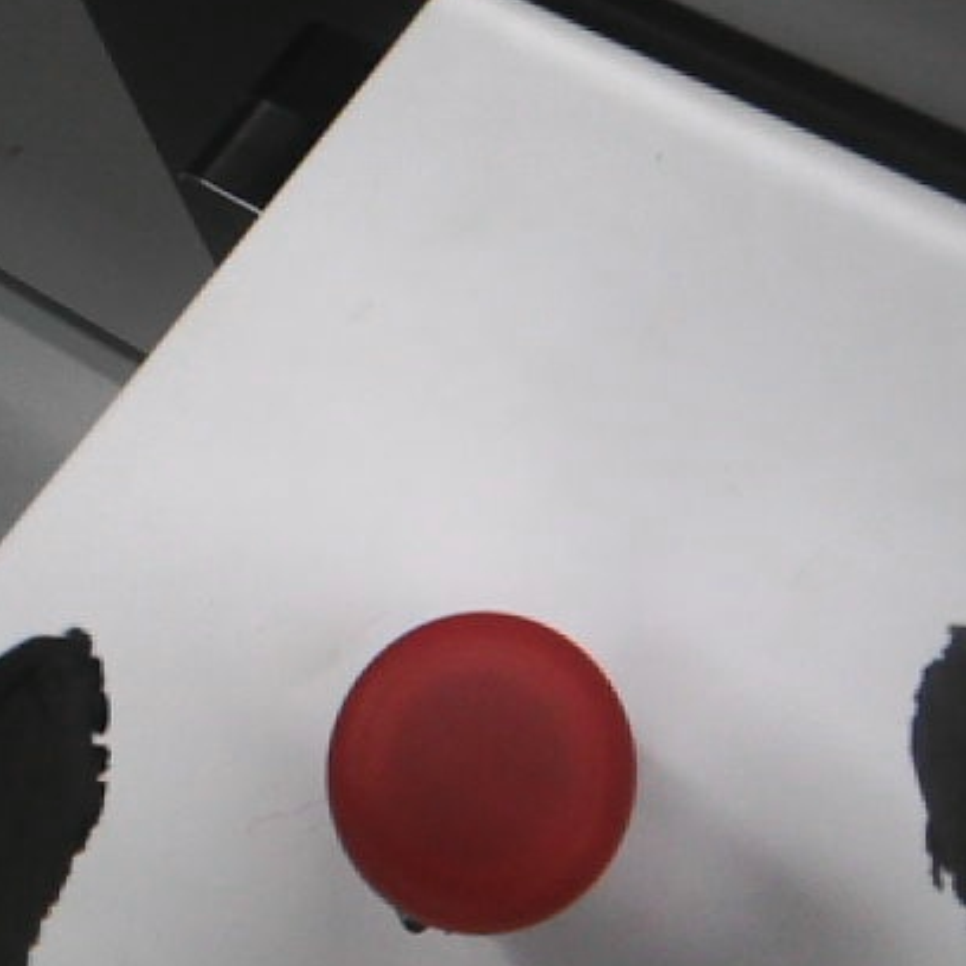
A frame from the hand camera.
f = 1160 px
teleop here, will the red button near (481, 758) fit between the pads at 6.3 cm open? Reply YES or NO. YES
